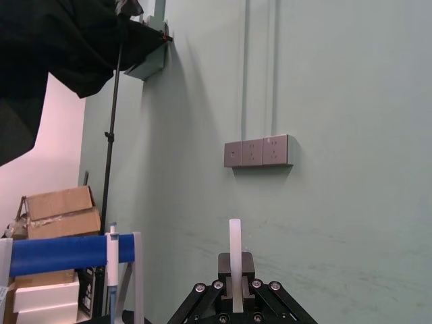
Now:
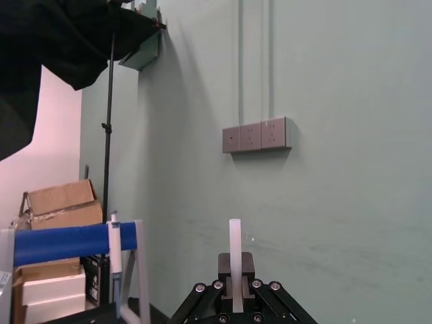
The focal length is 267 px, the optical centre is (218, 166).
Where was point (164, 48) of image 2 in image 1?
[170, 60]
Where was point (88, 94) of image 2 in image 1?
[92, 100]
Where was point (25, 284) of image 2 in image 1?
[17, 291]
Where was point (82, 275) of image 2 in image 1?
[76, 283]
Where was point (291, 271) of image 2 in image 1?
[289, 289]
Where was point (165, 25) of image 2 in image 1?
[172, 38]
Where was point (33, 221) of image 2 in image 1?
[30, 226]
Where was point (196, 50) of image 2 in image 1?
[201, 64]
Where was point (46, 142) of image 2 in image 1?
[47, 147]
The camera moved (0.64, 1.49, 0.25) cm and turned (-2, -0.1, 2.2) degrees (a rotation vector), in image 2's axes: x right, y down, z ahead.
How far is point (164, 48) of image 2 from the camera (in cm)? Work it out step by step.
Same point in image 1: (170, 60)
Lens distortion: small
Without the rotation = (170, 60) rotated by (2, 0.1, -2.2) degrees = (166, 51)
Parallax in y = 51 - 48 = 3 px, too small to triangulate
Estimated depth: about 134.5 cm
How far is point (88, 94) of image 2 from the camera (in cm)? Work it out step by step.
Same point in image 1: (92, 100)
Lens distortion: small
Without the rotation = (92, 100) rotated by (2, 0.1, -2.2) degrees = (89, 95)
Parallax in x = 89 - 88 = 1 px, too small to triangulate
Estimated depth: about 232.1 cm
